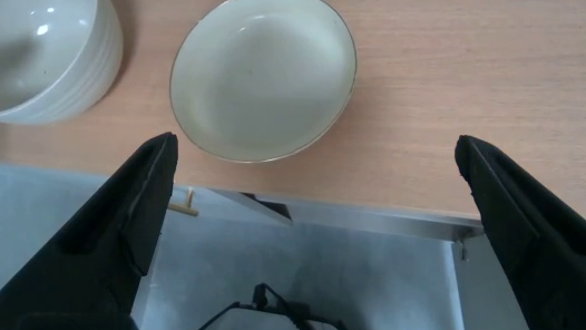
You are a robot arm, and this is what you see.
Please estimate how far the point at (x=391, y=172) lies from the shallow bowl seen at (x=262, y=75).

12.6 cm

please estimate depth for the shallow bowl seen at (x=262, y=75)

28.8 cm

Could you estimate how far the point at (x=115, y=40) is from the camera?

28.3 cm

